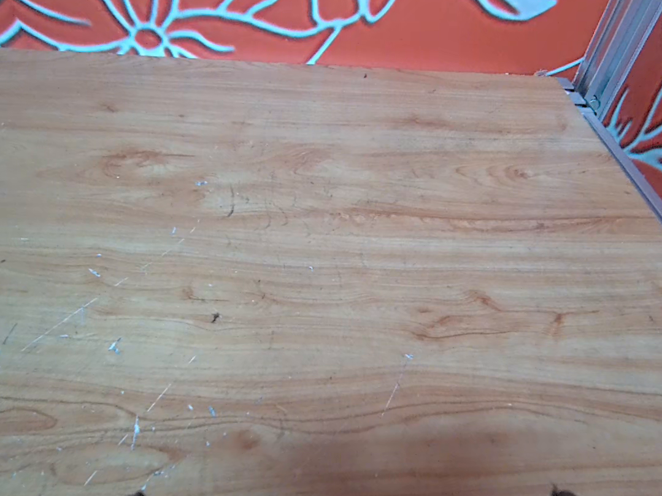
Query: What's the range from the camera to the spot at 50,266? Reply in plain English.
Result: Close to 230 mm.
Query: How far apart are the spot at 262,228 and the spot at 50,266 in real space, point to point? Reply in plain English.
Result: Best guess: 115 mm.
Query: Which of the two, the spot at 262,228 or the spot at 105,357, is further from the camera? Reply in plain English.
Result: I think the spot at 262,228.
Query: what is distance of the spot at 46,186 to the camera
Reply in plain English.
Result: The spot at 46,186 sits about 274 mm away.
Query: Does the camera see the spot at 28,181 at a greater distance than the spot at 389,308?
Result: Yes.
